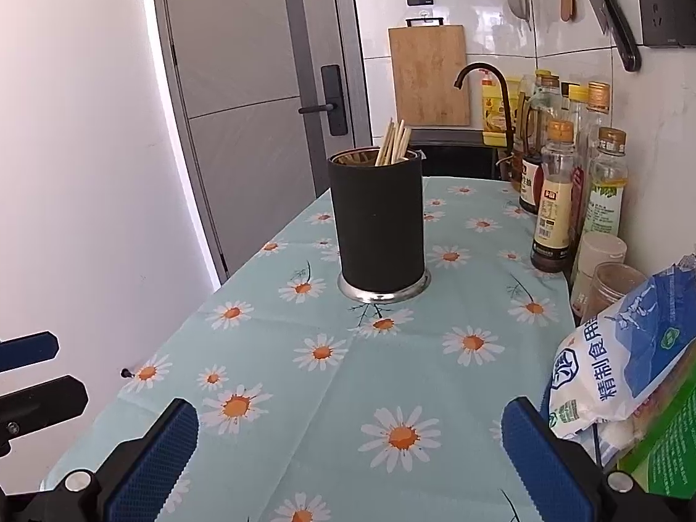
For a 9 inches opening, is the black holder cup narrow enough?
yes
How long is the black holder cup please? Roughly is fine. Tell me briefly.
About 8 inches.
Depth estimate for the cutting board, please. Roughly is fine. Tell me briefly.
The cutting board sits about 41 inches away.
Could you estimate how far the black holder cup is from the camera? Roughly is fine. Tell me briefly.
About 15 inches.
